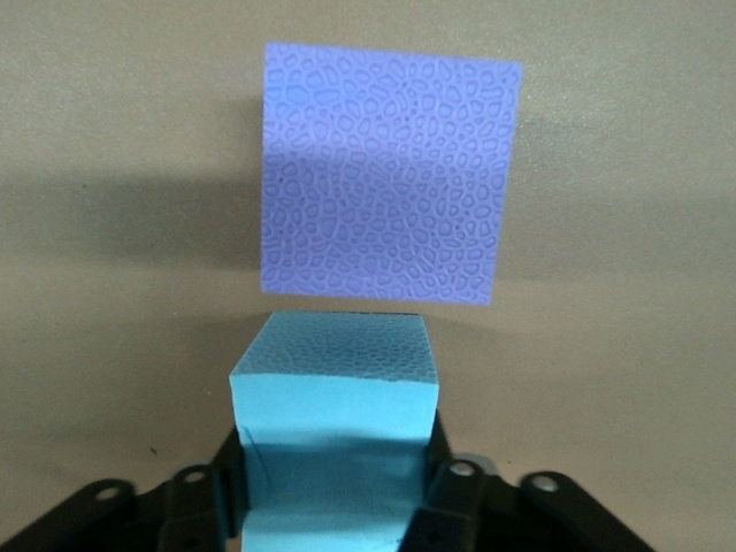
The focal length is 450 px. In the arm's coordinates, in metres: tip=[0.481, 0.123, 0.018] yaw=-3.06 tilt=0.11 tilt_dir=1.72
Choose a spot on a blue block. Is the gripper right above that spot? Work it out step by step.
Blue block: pixel (336, 390)
Where the gripper would land: (341, 439)
Gap right in the picture ≈ 0.001 m
Gap up in the picture ≈ 0.036 m
Picture right, in the arm's axes = (cos(yaw), sin(yaw)) = (cos(-3.06), sin(-3.06)) = (-0.997, -0.082)
Picture up, in the arm's axes = (-sin(yaw), cos(yaw)) = (0.082, -0.997)
Move = gap right × picture right + gap up × picture up = 0.001 × (-0.997, -0.082) + 0.036 × (0.082, -0.997) = (0.002, -0.036) m
Goal = tip + move = (0.481, 0.123) + (0.002, -0.036) = (0.483, 0.087) m
Length of the move = √(0.002² + (-0.036)²) = 0.036 m
Lined up (within 0.02 m)? 0.036 ≥ 0.02, so no
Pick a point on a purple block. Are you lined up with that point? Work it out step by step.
Purple block: pixel (386, 144)
Where the gripper would land: (341, 439)
Gap right in the picture ≈ 0.014 m
Gap up in the picture ≈ 0.101 m
Picture right, in the arm's axes = (cos(yaw), sin(yaw)) = (cos(-3.06), sin(-3.06)) = (-0.997, -0.082)
Picture up, in the arm's axes = (-sin(yaw), cos(yaw)) = (0.082, -0.997)
Move = gap right × picture right + gap up × picture up = 0.014 × (-0.997, -0.082) + 0.101 × (0.082, -0.997) = (-0.006, -0.102) m
Goal = tip + move = (0.481, 0.123) + (-0.006, -0.102) = (0.475, 0.021) m
Length of the move = √((-0.006)² + (-0.102)²) = 0.102 m
Lined up (within 0.02 m)? 0.102 ≥ 0.02, so no
